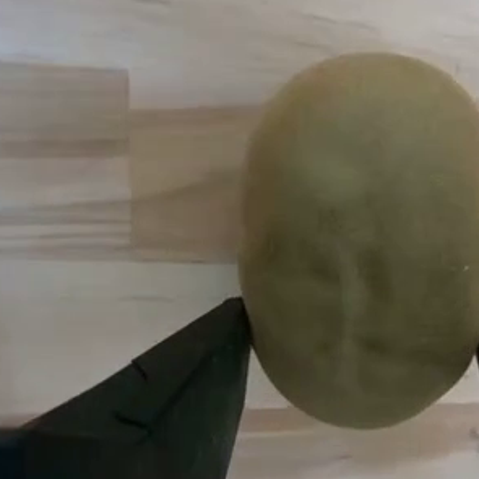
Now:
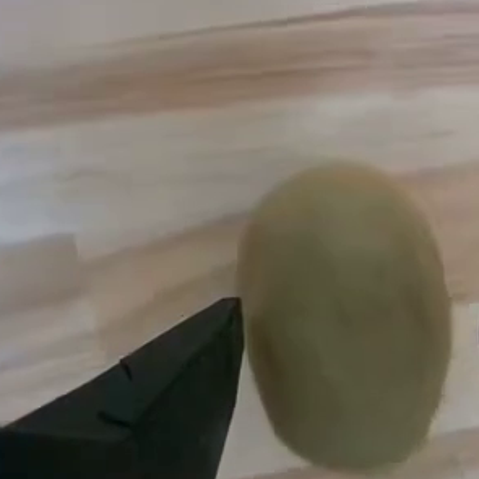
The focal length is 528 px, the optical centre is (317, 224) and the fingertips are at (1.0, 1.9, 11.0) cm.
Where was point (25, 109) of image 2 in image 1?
out of view
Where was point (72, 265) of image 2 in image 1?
[116, 111]
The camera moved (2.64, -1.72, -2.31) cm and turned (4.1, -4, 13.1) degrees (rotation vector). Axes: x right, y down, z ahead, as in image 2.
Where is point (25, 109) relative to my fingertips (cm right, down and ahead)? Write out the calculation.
Match in image 1: out of view, so can't triangulate
Depth: about 12.7 cm
Right of the camera = (x - centre x) * depth / focal length = (25 - 317) * 12.7 / 528 = -7.0 cm
Down from the camera = (y - centre y) * depth / focal length = (109 - 224) * 12.7 / 528 = -2.8 cm
Offset = (right, down, depth) - fingertips = (-7.0, -2.8, 12.7) - (1.0, 1.9, 11.0) = (-8.0, -4.7, 1.7) cm
Between the fingers? no
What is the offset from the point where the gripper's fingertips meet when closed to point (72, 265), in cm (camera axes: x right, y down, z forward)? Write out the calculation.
Match in image 1: (116, 111)
Lens distortion: small
Corrected for the turn = (116, 111) rotated by (-4.1, 4, -13.1) degrees = (143, 194)
Shift in x = 143 - 72 = 71 px
Pixels from centre = 143 - 317 = -174 px
Depth = (focal length * move right - pixels from centre * move ahead) / shift = (528 * 2.64 - (-174) * (-2.31)) / 71 = (1393.92 - 401.94) / 71 = 991.98 / 71 = 14.0 cm
Right of the camera = (x - centre x) * depth / focal length = (72 - 317) * 14.0 / 528 = -6.5 cm
Down from the camera = (y - centre y) * depth / focal length = (265 - 224) * 14.0 / 528 = 1.1 cm
Offset = (right, down, depth) - fingertips = (-6.5, 1.1, 14.0) - (1.0, 1.9, 11.0) = (-7.5, -0.8, 3.0) cm
Between the fingers? no
